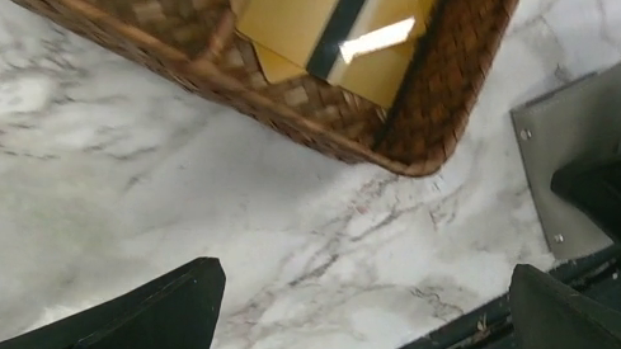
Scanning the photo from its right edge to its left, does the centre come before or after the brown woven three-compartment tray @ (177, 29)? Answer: Before.
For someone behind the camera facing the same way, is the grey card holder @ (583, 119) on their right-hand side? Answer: Yes.
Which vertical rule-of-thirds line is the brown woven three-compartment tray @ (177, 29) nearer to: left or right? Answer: Left.
